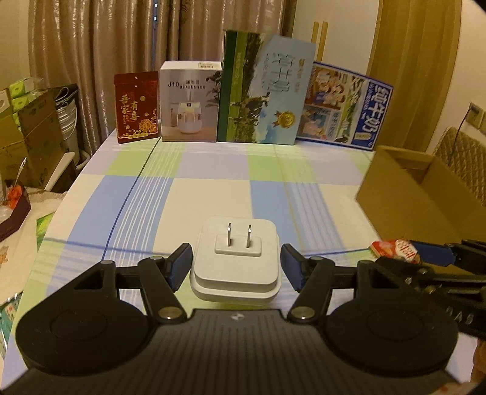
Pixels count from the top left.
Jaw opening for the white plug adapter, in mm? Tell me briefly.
Probably around 54 millimetres.

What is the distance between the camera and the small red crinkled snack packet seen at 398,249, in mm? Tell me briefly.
156 millimetres.

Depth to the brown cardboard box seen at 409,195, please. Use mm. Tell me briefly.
Maybe 271 millimetres.

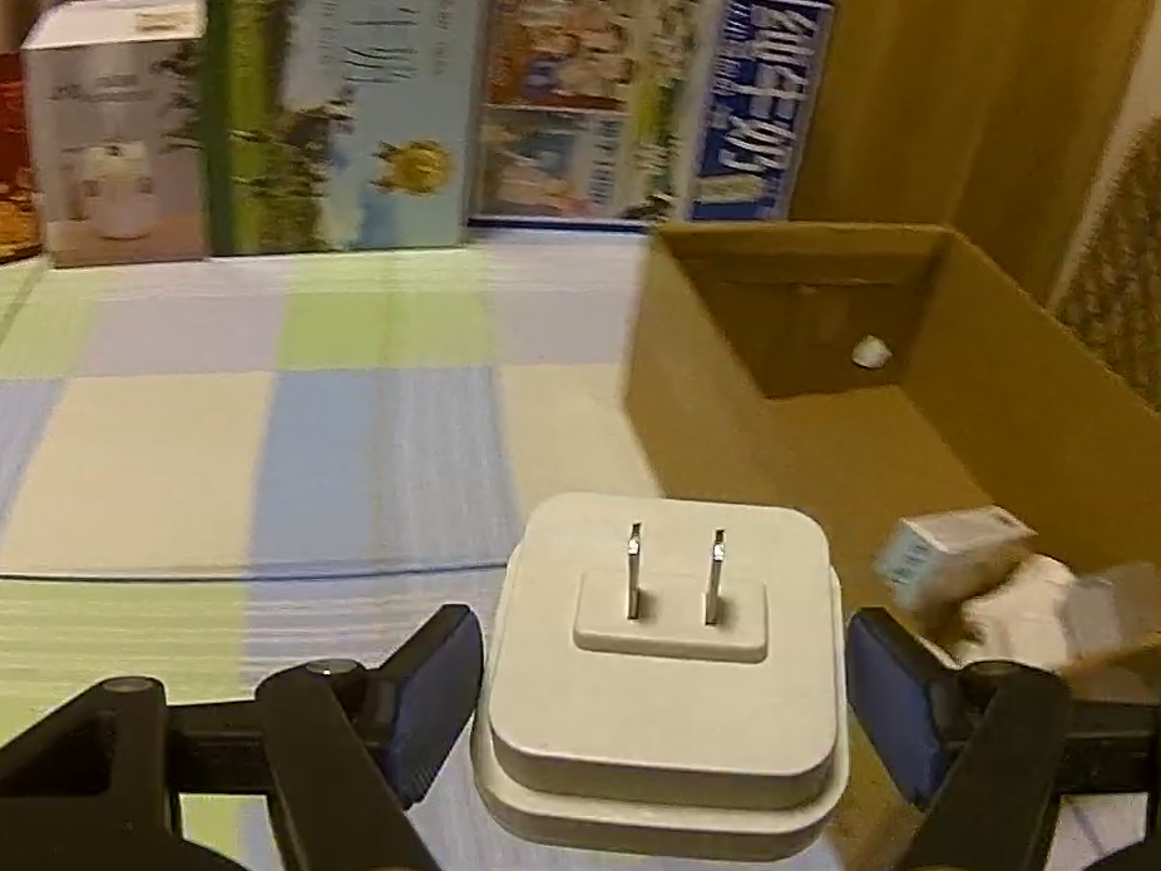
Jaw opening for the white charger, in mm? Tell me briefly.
Probably around 52 millimetres.

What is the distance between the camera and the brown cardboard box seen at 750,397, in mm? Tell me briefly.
398 millimetres.

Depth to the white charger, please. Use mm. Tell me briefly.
Maybe 136 millimetres.

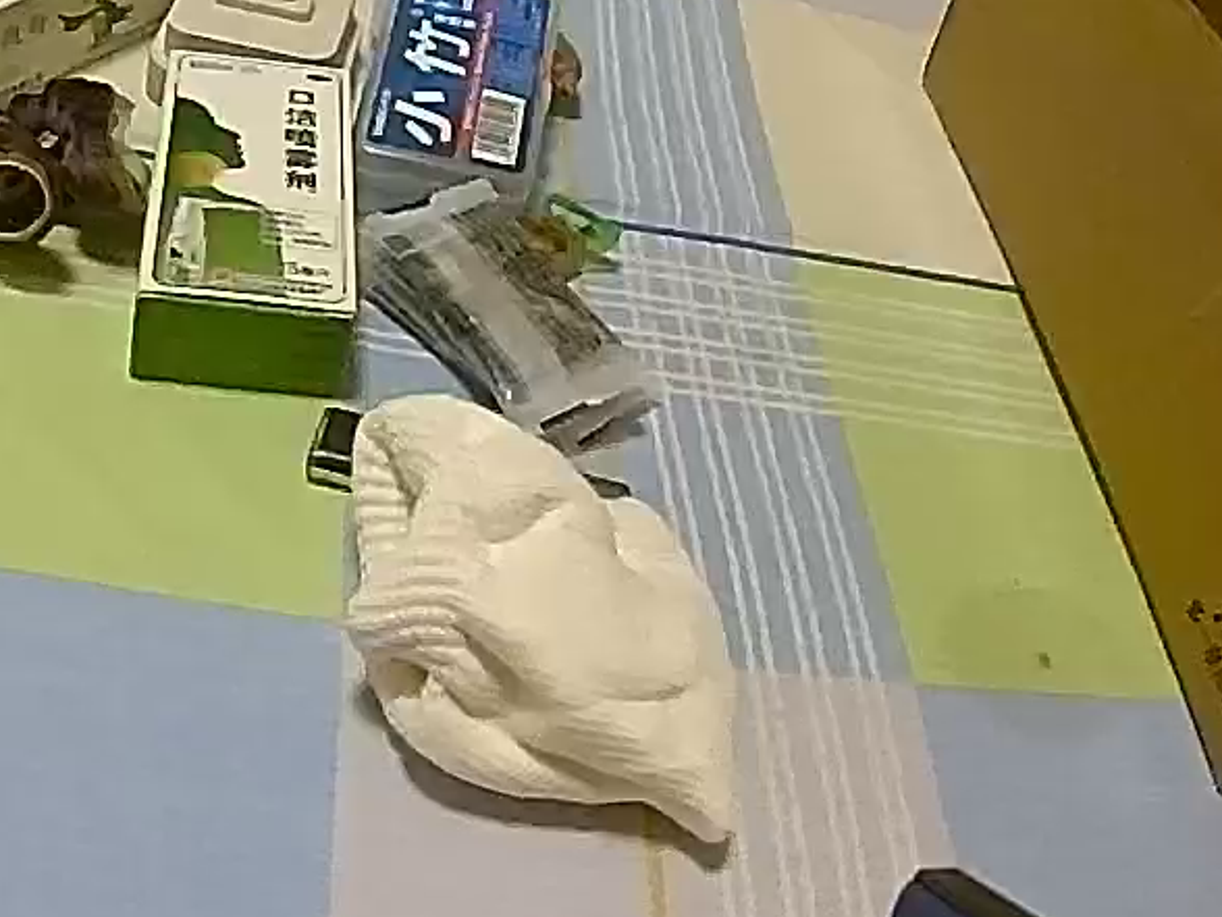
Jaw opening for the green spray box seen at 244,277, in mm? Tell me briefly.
Probably around 54 millimetres.

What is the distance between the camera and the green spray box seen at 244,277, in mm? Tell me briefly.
387 millimetres.

